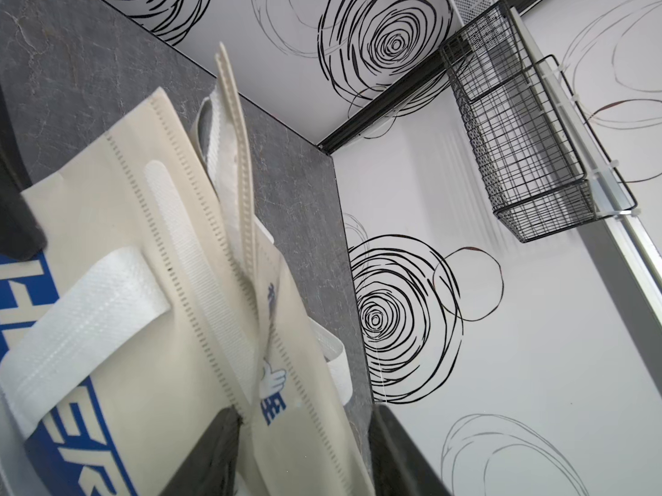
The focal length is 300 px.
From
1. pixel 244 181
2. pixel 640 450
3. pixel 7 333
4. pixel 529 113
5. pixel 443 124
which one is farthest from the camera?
pixel 443 124

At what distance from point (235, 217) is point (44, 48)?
41.1 centimetres

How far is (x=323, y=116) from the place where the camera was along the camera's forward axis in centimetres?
73.4

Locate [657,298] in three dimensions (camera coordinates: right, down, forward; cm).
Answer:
(38.0, 5.4, 39.2)

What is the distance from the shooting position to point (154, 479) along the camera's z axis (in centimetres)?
10.8

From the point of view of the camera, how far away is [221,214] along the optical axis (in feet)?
0.34

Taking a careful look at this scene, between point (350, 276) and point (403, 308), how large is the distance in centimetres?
12.2

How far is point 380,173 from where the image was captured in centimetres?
71.9

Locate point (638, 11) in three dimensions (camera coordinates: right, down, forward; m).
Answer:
(0.453, -0.329, 0.493)

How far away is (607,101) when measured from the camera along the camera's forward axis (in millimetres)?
493

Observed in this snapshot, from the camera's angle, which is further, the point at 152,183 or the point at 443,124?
the point at 443,124

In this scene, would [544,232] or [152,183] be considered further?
[544,232]

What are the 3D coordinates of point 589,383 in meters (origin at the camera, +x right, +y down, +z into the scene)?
(0.346, 0.171, 0.444)

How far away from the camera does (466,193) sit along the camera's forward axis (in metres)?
0.60

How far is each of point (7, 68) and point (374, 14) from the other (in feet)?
1.78

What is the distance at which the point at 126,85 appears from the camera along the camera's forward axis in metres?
0.38

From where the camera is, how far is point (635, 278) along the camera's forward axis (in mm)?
405

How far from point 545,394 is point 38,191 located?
23.58 inches

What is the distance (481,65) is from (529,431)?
0.57 meters

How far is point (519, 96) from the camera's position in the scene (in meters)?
0.53

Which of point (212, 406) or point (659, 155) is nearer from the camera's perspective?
point (212, 406)

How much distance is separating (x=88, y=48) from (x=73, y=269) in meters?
0.39

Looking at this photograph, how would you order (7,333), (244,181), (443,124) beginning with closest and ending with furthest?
(244,181), (7,333), (443,124)
